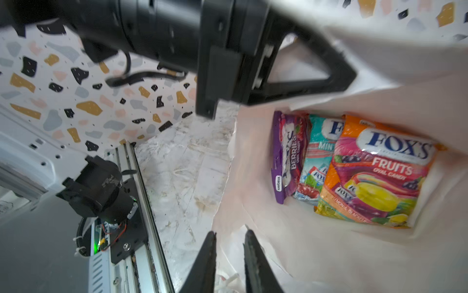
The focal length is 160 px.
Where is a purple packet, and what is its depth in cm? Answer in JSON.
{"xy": [290, 125], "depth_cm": 24.8}
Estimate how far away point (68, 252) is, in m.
0.357
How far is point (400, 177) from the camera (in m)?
0.214
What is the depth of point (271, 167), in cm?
28.4
